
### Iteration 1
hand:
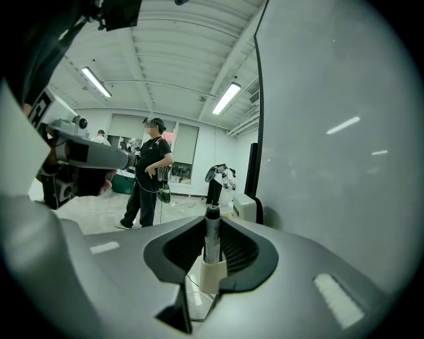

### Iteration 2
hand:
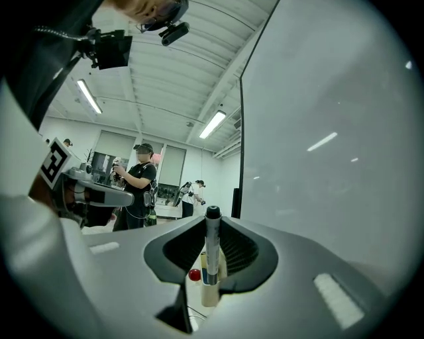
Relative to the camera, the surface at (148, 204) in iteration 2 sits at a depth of 1.01 m.
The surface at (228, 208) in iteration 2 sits 3.09 m from the camera.
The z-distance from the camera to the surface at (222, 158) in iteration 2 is 4.13 m.
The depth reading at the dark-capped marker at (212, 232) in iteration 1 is 0.10 m.
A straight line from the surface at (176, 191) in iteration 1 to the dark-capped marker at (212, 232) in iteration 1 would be 3.72 m long.
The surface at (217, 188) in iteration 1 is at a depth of 2.91 m.
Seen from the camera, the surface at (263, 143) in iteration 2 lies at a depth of 0.22 m.
